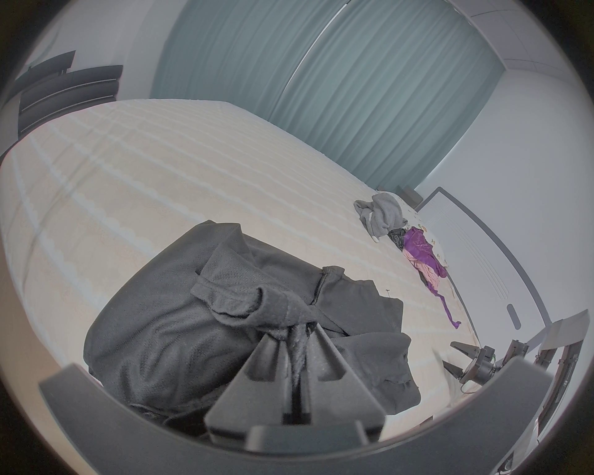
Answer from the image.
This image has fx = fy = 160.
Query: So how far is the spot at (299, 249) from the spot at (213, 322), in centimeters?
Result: My estimate is 18.7 centimeters.
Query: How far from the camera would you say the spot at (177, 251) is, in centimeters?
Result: Estimated at 13.1 centimeters.
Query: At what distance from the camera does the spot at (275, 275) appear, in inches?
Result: Around 7.8 inches.
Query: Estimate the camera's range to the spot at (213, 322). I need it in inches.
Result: Looks like 4.1 inches.
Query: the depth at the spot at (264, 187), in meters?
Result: 0.348 meters.
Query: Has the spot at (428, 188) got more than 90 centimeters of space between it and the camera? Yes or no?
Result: Yes.
